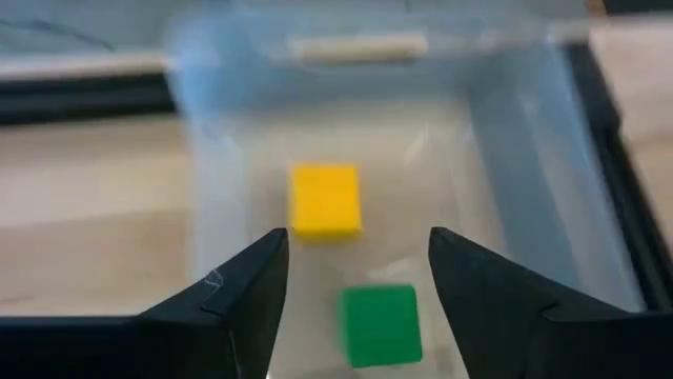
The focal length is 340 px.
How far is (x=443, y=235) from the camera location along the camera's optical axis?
9.9 centimetres

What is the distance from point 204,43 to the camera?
0.646 ft

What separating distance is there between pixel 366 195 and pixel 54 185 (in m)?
0.172

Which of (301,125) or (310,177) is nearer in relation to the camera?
(310,177)

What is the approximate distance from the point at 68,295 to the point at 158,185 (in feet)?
0.224

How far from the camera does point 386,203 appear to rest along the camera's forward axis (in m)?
0.198

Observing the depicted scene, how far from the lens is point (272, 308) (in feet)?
0.275

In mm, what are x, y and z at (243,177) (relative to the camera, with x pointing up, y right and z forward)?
(6, -53, 196)

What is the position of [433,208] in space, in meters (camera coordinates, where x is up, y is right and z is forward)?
(-0.012, 0.057, 0.200)

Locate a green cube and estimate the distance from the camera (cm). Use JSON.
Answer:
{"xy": [380, 323], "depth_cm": 14.9}

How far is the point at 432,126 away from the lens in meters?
0.216

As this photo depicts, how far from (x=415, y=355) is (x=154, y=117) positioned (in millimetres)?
187

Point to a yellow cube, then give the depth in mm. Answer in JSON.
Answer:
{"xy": [325, 198], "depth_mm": 158}

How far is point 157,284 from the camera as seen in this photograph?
0.575 ft

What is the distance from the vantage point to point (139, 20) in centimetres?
21.8

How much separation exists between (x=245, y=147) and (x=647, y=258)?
240mm

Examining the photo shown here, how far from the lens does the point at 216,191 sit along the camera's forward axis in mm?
193

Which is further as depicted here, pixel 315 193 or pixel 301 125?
pixel 301 125
